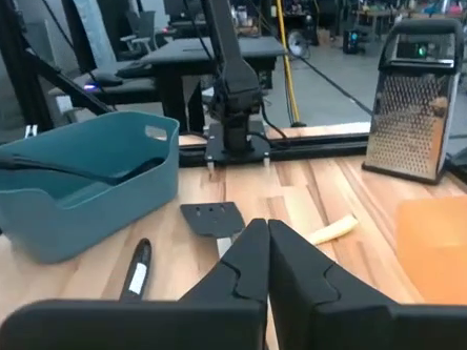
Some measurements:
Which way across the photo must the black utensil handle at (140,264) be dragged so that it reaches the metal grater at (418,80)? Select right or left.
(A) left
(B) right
(B)
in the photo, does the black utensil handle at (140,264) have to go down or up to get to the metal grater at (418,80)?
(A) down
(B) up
(B)
